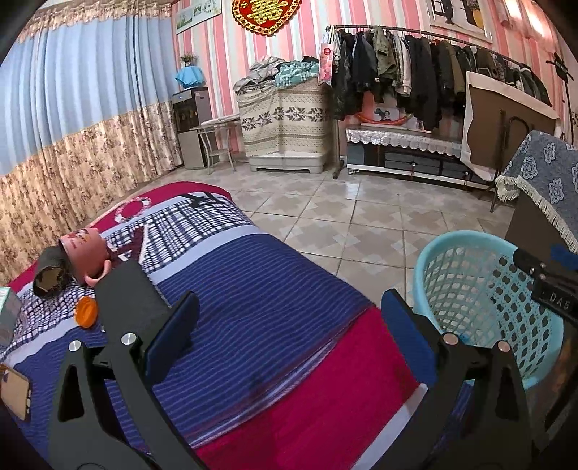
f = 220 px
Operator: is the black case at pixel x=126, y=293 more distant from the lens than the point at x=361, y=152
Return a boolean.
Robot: false
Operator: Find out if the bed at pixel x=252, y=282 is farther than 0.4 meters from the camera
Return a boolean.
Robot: false
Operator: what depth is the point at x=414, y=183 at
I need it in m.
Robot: 1.634 meters
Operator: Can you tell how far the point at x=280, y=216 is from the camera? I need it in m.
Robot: 1.340 meters
